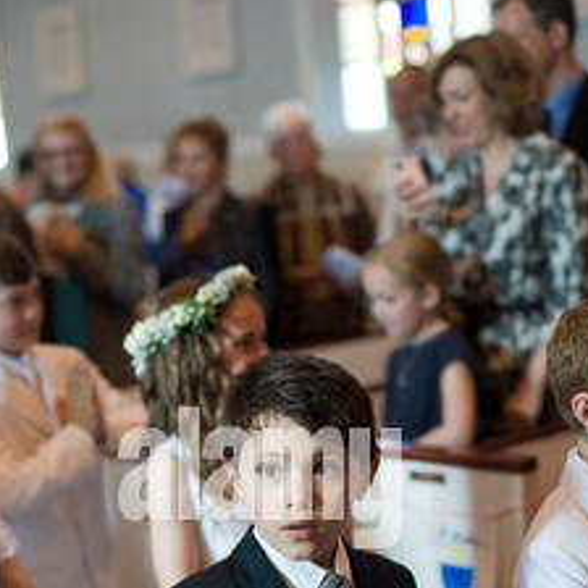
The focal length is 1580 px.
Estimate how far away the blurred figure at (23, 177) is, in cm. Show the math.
Edges: (29, 146), (23, 209)
Physical size ≈ 30.4 cm
Size in pixels = √((29 - 23)² + (209 - 146)²) = 63 px
Distance from the camera = focal length · physical size / size in pixels = 1580 · 30.4 / 63 = 762.4 cm
